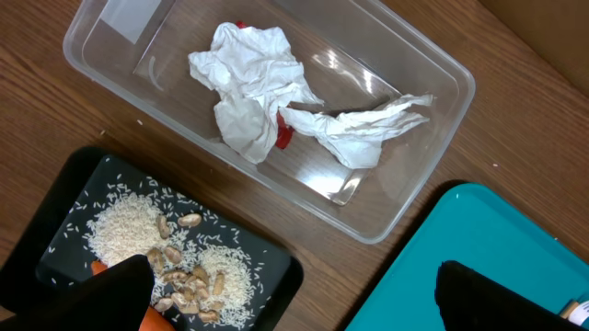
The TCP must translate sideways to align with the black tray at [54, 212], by twenty-six centimetres left.
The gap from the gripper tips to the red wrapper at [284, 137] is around twenty-three centimetres.
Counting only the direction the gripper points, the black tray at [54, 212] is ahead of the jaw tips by twenty centimetres.
